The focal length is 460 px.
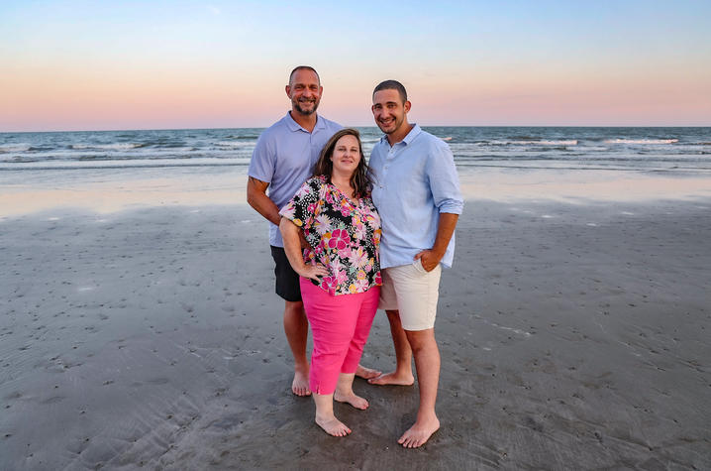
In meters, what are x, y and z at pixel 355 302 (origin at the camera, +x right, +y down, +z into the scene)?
(0.00, 0.41, 2.76)

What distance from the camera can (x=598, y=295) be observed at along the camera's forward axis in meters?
4.88

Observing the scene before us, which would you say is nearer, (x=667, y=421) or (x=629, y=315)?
(x=667, y=421)

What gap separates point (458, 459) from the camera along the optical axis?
2.61 m

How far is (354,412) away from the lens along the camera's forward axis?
308 cm

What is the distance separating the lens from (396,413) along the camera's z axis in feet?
10.1

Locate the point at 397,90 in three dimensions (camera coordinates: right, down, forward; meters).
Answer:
(0.25, -0.85, 2.71)

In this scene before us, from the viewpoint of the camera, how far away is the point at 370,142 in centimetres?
3341

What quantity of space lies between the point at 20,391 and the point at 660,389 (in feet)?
14.9

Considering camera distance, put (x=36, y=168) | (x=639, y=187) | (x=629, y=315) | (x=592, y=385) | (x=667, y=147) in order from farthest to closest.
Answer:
(x=667, y=147) > (x=36, y=168) > (x=639, y=187) > (x=629, y=315) > (x=592, y=385)

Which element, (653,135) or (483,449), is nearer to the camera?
(483,449)

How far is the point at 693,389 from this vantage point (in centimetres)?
321

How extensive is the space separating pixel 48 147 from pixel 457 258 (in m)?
32.2

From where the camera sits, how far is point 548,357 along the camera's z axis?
371 centimetres

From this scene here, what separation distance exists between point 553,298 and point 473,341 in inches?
53.4

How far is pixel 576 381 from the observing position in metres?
3.35

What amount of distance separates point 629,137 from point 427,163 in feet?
170

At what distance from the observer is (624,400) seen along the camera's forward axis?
3.11m

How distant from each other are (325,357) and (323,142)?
1457mm

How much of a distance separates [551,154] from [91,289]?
963 inches

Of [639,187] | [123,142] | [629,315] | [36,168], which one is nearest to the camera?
[629,315]

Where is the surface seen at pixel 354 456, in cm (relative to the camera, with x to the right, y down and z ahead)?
(-1, 127, 263)

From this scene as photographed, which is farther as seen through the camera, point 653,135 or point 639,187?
point 653,135
